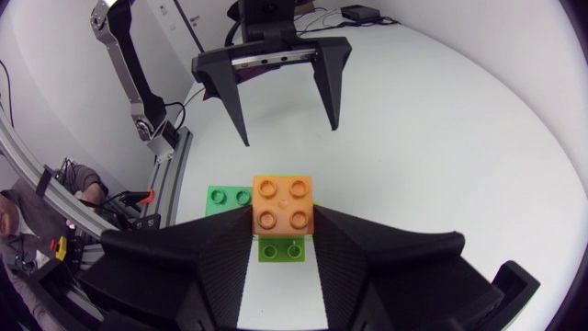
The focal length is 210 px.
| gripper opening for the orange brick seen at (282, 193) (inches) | 1.3 |
